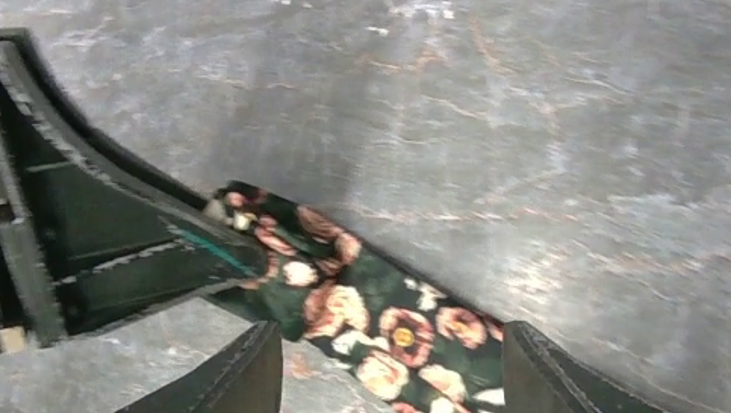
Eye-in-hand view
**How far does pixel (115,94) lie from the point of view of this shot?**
about 0.384 m

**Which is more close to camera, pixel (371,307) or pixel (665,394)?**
pixel (665,394)

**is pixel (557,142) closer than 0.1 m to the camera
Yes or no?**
no

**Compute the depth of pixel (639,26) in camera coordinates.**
about 0.235 m

